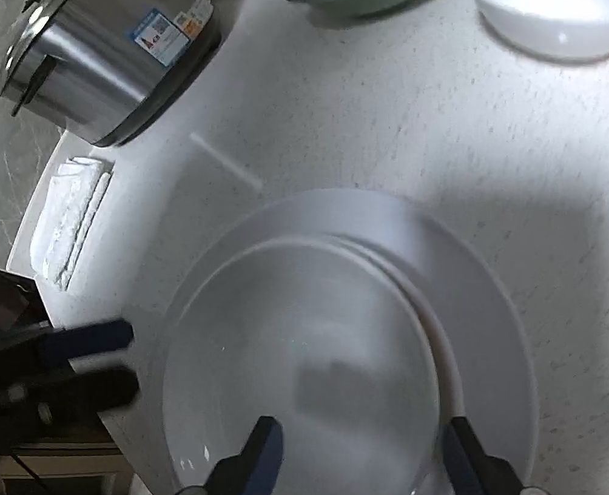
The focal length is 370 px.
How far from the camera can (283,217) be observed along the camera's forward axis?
0.205m

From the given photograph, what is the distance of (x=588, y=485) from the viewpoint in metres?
0.094

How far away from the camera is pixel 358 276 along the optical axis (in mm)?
165

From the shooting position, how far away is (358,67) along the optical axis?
25.7 cm

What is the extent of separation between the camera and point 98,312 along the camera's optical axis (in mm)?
330

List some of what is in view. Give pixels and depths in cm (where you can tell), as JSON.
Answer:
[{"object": "top plate", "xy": [299, 395], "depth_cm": 17.7}, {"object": "large plate", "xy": [493, 347], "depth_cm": 13.9}, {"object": "white bowl", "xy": [554, 1]}, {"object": "steel rice cooker", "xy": [105, 43]}]

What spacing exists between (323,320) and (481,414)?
0.086 meters

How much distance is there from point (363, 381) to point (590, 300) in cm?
11.3

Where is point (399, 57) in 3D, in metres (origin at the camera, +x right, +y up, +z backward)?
(0.061, 0.142, -0.241)

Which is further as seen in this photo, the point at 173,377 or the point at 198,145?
the point at 198,145

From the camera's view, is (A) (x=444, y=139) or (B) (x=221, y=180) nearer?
(A) (x=444, y=139)

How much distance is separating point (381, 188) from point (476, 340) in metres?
0.099

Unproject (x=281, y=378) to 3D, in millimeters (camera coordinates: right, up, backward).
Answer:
(-13, -67, -183)

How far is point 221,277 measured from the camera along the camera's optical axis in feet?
0.608

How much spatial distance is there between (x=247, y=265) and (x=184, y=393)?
79mm

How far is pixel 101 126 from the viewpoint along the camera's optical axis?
38.5 cm

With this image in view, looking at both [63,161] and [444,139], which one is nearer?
[444,139]

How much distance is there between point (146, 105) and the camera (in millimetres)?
379
